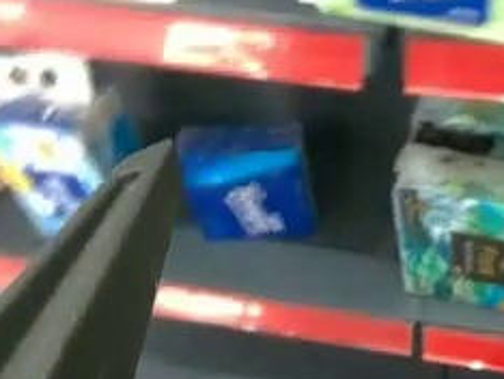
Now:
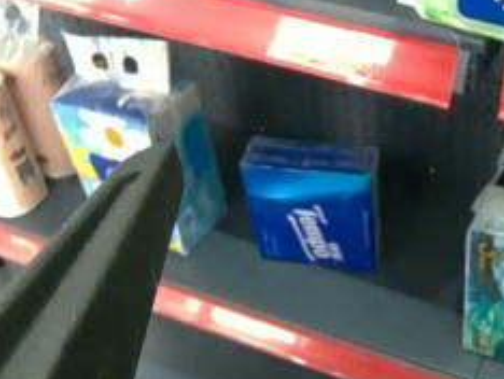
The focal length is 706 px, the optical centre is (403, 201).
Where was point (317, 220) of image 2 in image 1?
[255, 197]
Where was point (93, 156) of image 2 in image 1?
[27, 170]
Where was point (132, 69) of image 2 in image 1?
[50, 81]
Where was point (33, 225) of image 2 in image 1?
out of view
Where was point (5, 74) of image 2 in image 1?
out of view
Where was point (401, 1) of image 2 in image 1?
out of view
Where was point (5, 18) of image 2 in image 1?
out of view
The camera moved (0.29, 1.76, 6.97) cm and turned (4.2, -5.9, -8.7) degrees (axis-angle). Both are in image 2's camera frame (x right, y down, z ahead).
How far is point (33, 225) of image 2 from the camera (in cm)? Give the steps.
Match in image 1: out of view, so can't triangulate
Depth by eye ~ 100.6 cm
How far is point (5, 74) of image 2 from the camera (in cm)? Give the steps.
Match in image 1: out of view, so can't triangulate
Depth by eye ~ 90.7 cm
